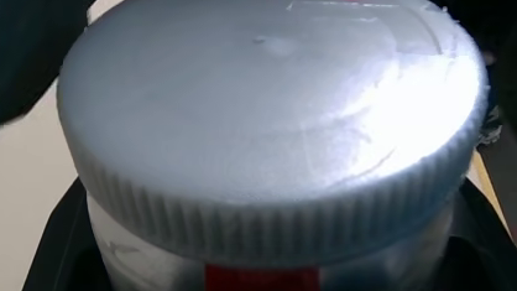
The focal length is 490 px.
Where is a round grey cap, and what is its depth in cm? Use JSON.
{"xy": [275, 117], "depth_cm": 6.3}
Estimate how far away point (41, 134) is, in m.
0.314
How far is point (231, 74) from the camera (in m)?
0.069
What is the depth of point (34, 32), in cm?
8.1
